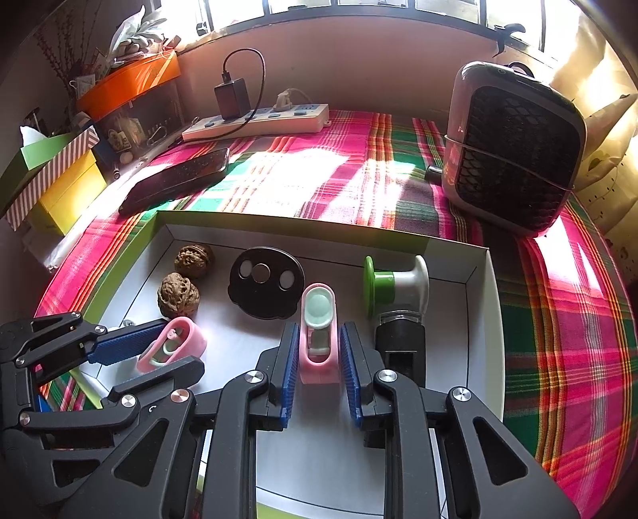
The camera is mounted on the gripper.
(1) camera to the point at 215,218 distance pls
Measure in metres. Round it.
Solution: 0.16 metres
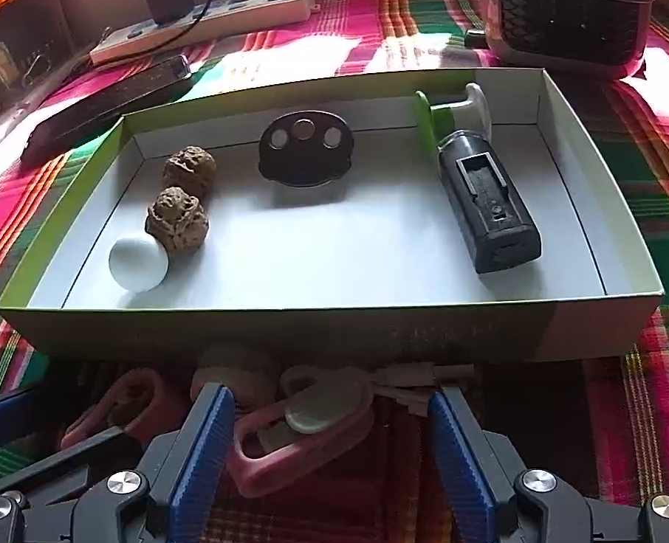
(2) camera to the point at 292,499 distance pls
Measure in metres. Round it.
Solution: 0.13 metres
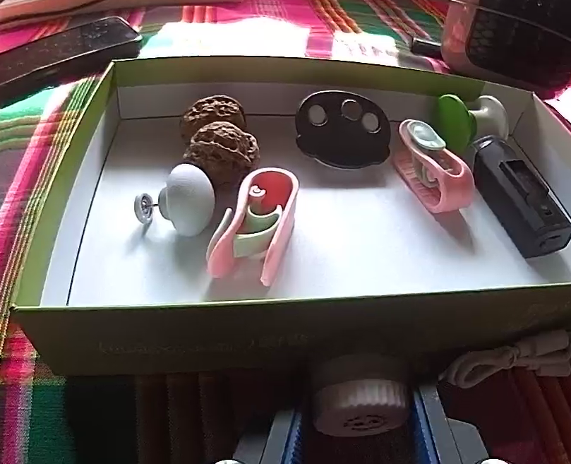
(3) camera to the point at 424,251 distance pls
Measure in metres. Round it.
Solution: 0.17 metres
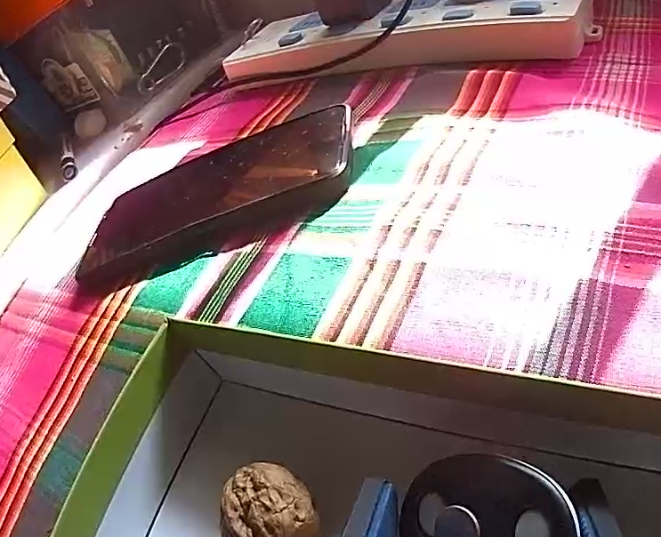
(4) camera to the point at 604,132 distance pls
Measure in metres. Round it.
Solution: 0.21 metres
